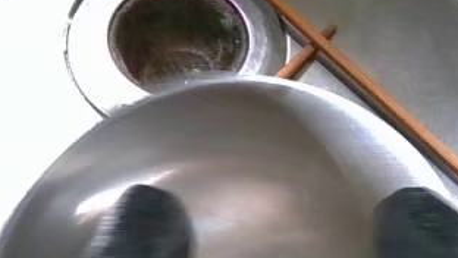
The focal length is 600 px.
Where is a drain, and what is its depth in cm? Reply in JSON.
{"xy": [175, 32], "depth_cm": 28.7}
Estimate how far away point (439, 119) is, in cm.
26.5
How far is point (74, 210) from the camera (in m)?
0.153
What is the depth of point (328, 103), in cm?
16.6
